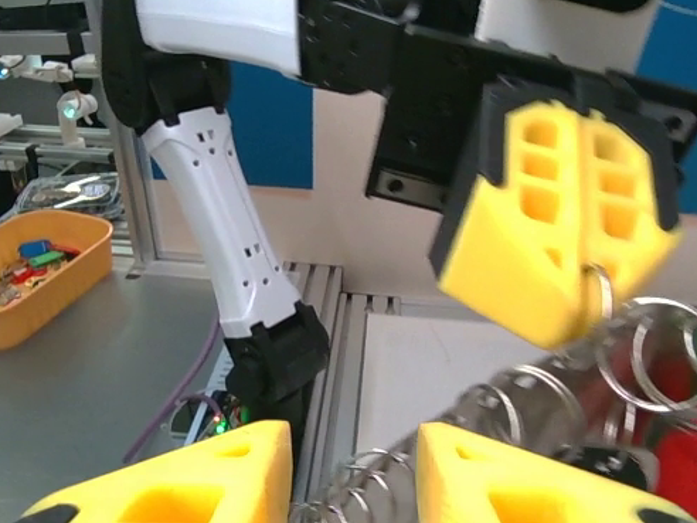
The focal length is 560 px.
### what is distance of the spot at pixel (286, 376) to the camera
Depth: 19.1 in.

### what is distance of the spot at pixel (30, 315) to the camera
Depth: 26.1 in.

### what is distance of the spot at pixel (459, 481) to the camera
Depth: 2.8 in.

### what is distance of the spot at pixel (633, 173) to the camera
Depth: 5.5 in.

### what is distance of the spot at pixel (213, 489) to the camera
Depth: 2.8 in.

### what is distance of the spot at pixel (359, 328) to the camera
Depth: 28.7 in.

